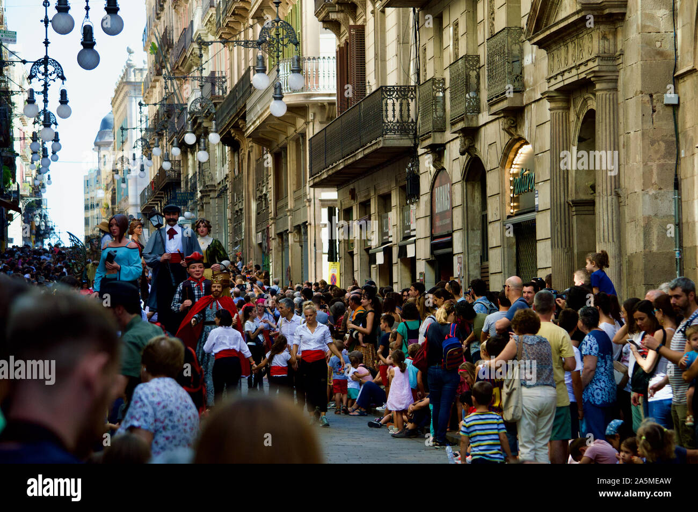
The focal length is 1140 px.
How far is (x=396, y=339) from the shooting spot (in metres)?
15.8

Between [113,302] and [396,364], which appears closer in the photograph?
[113,302]

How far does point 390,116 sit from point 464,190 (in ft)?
12.5

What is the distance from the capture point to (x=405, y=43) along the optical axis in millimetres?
27266

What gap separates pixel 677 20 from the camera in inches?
587

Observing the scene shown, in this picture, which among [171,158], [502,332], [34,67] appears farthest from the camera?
[171,158]

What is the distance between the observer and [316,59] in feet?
115

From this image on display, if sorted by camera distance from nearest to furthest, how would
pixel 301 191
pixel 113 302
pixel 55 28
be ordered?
pixel 113 302 < pixel 55 28 < pixel 301 191

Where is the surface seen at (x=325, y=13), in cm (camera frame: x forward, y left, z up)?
(3189, 67, 680)

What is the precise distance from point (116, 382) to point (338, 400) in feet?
50.8

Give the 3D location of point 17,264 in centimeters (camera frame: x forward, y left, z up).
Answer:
(4047, 1178, -30)

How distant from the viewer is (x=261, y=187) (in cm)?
4609

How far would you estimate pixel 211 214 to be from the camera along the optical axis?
60.8m

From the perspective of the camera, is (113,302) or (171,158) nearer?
(113,302)

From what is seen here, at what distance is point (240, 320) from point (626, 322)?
6453 millimetres

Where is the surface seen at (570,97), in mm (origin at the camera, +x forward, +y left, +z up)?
(17406, -3392, 2421)

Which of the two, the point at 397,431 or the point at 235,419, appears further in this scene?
the point at 397,431

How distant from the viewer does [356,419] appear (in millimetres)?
16844

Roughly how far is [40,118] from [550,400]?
96.9 feet

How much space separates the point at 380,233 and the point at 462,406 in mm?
17777

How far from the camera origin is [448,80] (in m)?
23.3

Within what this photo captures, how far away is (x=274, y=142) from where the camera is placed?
42.7m

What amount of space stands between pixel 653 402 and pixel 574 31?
835 centimetres
